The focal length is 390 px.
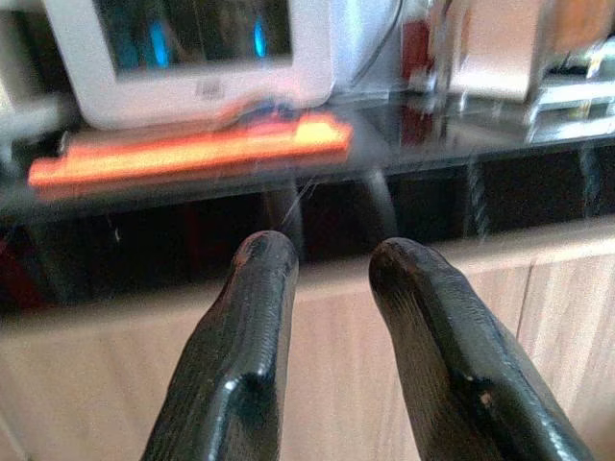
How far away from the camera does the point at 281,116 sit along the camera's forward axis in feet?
1.292

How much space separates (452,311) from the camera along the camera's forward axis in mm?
65

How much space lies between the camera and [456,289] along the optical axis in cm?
7.1

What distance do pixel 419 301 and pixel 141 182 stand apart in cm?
26.8

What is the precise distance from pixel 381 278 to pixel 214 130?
32.1cm

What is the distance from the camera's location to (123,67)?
42.3 centimetres

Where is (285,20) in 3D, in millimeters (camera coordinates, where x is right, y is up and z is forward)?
(-26, 226, 424)

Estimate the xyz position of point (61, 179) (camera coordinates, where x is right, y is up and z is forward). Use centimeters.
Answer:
(-19.2, 3.9, 30.2)

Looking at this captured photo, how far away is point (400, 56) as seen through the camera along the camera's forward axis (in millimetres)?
784

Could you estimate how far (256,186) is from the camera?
0.280 metres

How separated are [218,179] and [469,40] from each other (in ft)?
1.343

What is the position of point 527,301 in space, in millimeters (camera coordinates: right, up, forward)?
(219, -73, 395)

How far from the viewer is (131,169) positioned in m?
0.306

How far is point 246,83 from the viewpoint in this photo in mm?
445

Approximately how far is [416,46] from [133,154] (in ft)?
2.037

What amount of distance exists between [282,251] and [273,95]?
40.4 centimetres

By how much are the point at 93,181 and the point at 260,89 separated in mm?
222

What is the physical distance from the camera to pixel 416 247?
88 millimetres
